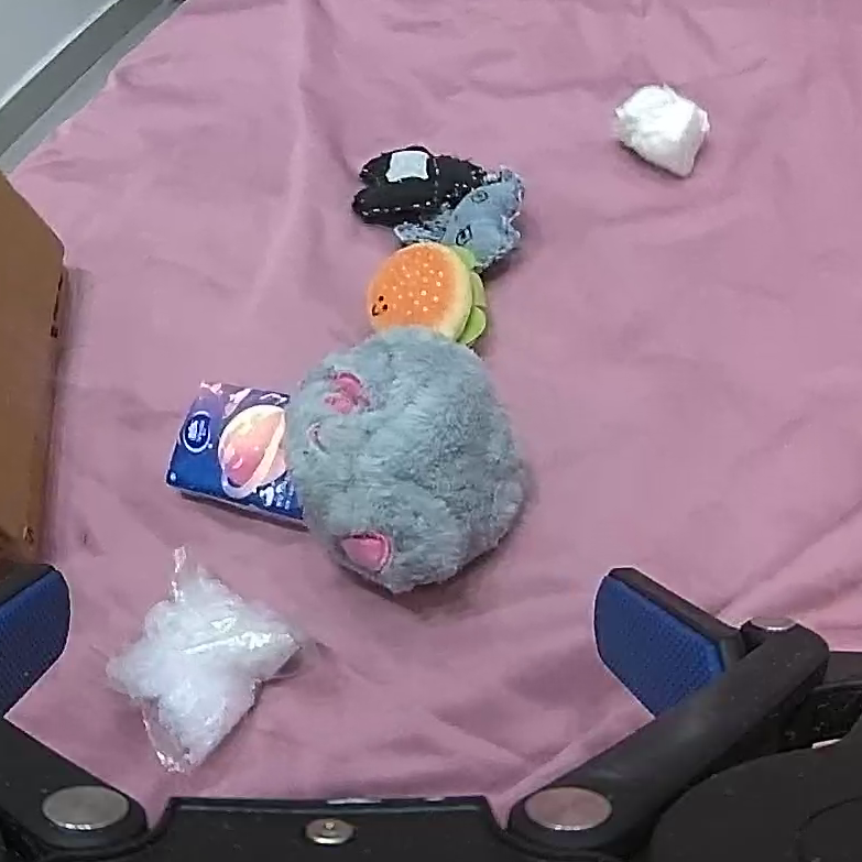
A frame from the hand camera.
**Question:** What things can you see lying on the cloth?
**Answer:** There's a fluffy grey plush, an orange toy with a smiley face, a black and grey-blue fabric toy, a blue and purple packet, a clear plastic bag of white fluff and a white wad.

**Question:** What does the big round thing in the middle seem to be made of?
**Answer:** It seems to be made of soft, fluffy faux fur.

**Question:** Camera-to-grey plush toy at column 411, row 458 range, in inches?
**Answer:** about 10.4 inches

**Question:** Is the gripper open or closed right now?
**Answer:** It's open.

